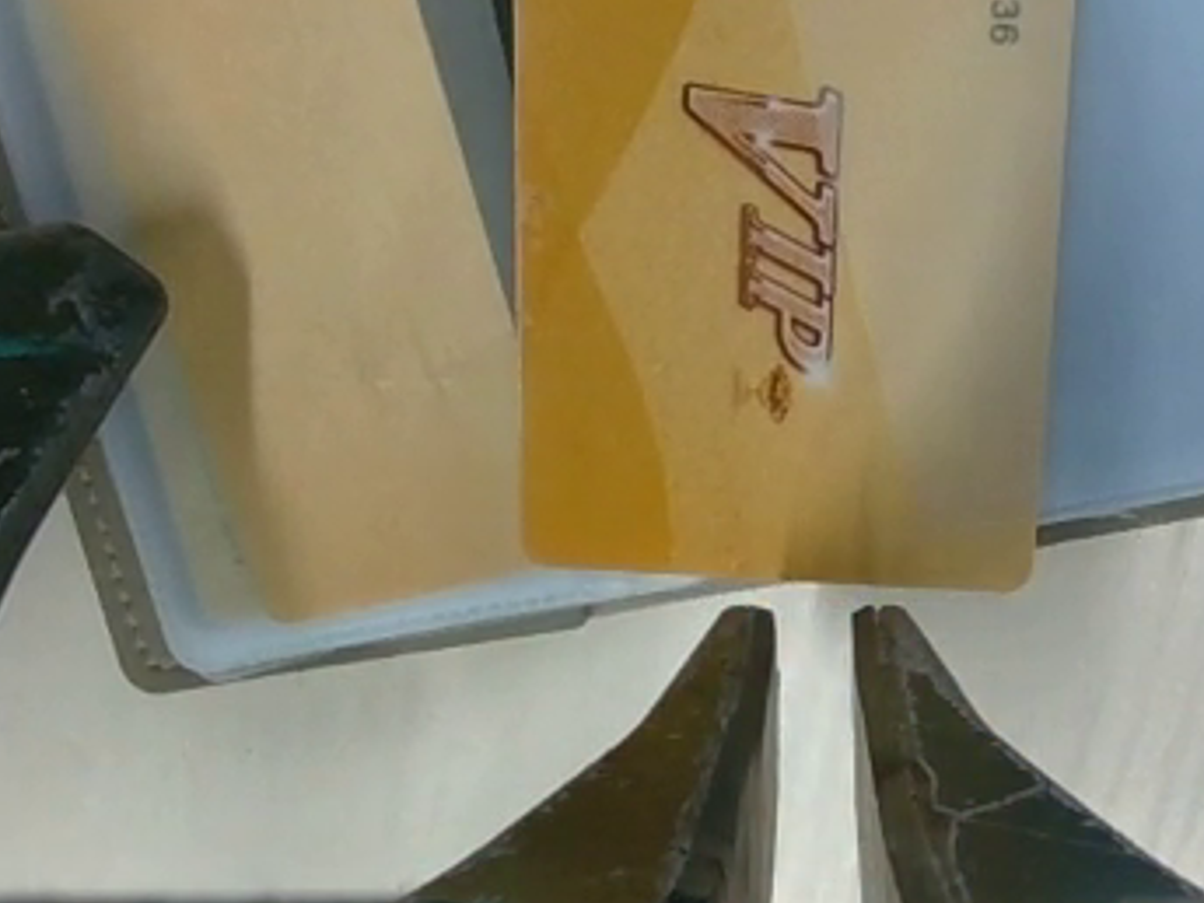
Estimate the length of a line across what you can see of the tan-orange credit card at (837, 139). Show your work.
Actual span ≈ 5.4 cm
Edges: (518, 130), (1063, 147)
Apparent span = √((1063 - 518)² + (147 - 130)²) = 545 px
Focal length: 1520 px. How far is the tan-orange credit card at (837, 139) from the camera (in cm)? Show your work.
Distance = focal length × actual span / apparent span = 1520 × 5.4 / 545 = 15.1 cm
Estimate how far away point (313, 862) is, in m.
0.191
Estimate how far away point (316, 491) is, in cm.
16.7
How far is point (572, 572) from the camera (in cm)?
16.6
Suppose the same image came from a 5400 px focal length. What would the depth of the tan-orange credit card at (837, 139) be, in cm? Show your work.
Distance = focal length × actual span / apparent span = 5400 × 5.4 / 545 = 53.5 cm
